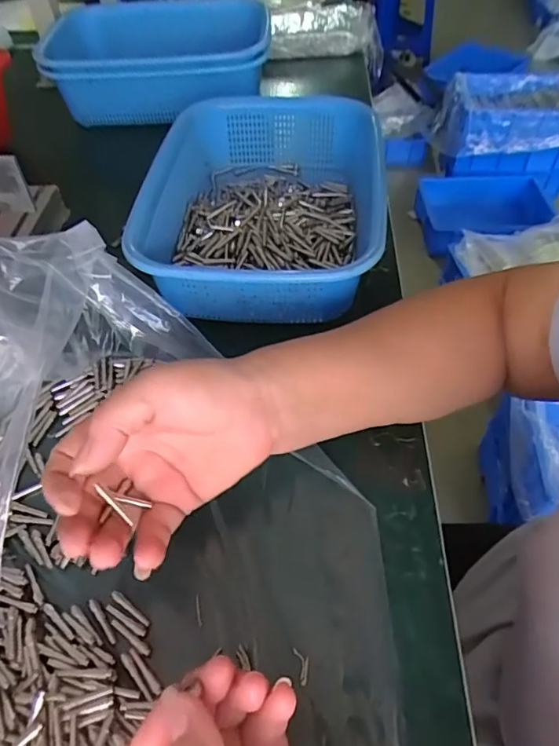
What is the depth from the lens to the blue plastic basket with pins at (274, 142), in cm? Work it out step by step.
Edge pixels: (128, 217), (388, 217)
Actual size across the line of sight ≈ 24.6 cm
Size in pixels = 388 - 128 = 260 px
Focal length ≈ 510 px
Depth = focal length * actual size / size in pixels = 510 * 24.6 / 260 = 48.3 cm
